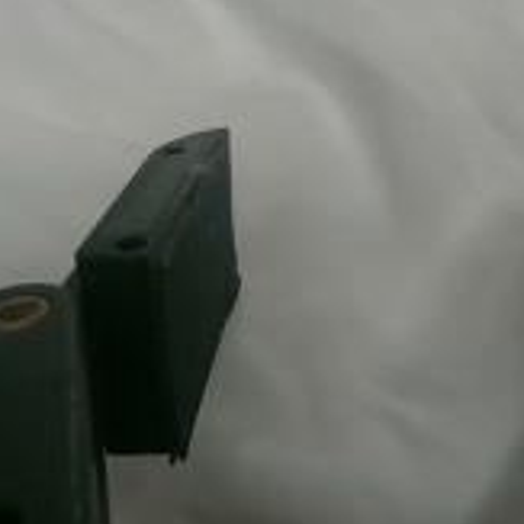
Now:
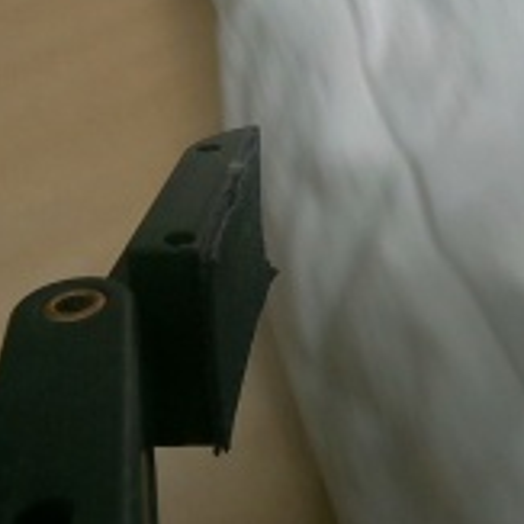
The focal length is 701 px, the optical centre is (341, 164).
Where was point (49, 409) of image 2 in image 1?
on the gripper
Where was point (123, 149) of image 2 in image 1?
out of view
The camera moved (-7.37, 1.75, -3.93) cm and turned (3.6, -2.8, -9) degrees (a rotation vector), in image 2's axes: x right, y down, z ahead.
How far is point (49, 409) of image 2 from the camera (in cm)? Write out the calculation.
In image 1: it moves with the camera, so can't triangulate
Estimated depth ≈ 5.7 cm
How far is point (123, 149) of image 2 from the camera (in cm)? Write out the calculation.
In image 1: out of view, so can't triangulate
Estimated depth ≈ 18.9 cm
